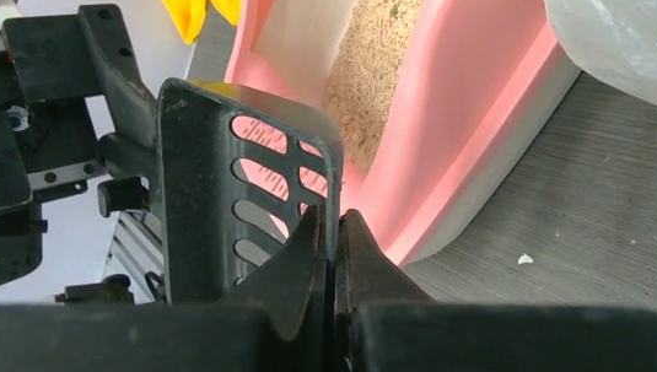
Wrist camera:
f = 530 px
Q: Depth comparison between the surface at (147, 267) and the surface at (68, 298): which is farther?
A: surface at (147, 267)
Q: Work out how far the surface at (388, 210) is from the camera's viewpoint. I need it in millimeters. Digits only.
A: 310
Q: Please give distance of the surface at (96, 254) from the surface at (68, 298). I need it in millimeters. Digits only.
A: 346
Q: How far are the surface at (534, 0) and the surface at (521, 289) from each other in millimeters? Digits only.
A: 185
